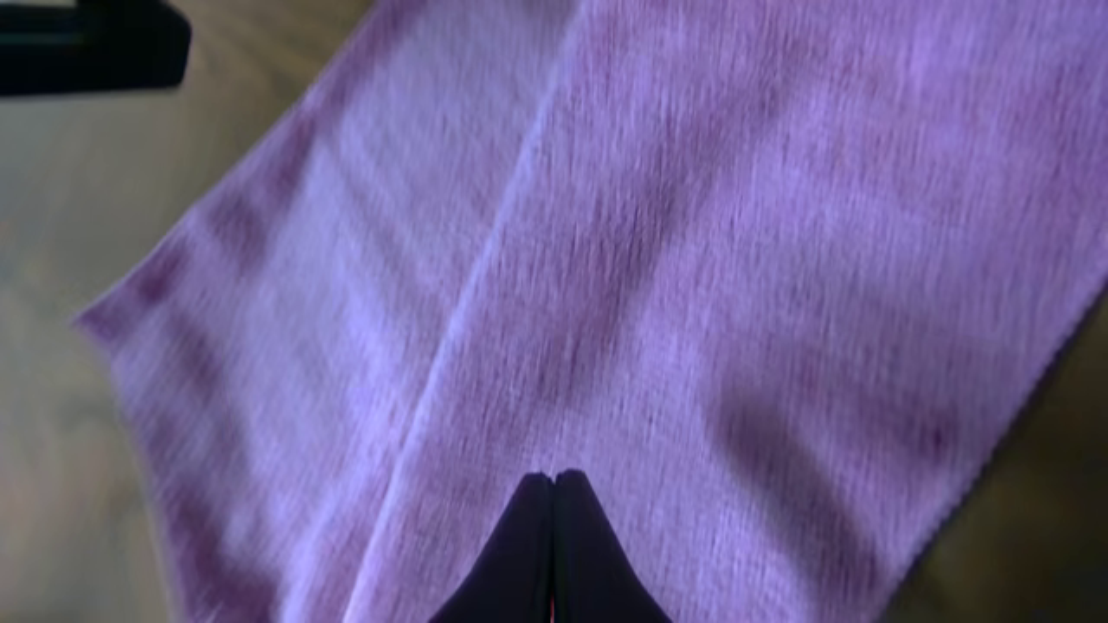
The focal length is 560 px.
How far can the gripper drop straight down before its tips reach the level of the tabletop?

1.7 inches.

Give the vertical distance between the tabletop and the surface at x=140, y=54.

3.6 inches.

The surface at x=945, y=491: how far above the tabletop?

0.0 inches.

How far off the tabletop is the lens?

5.0 inches.

